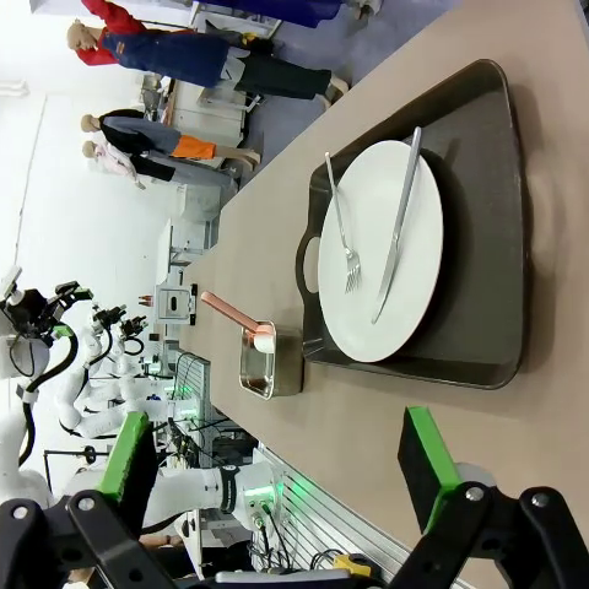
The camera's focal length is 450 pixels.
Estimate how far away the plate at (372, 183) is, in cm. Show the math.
True size ≈ 25.7 cm
Opposite edges: (362, 361), (398, 141)
Size in pixels = √((398 - 362)² + (361 - 141)²) = 223 px
Distance = focal length × true size / size in pixels = 450 × 25.7 / 223 = 51.9 cm
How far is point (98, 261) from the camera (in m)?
5.257
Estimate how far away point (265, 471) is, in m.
1.155
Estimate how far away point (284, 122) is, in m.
3.575
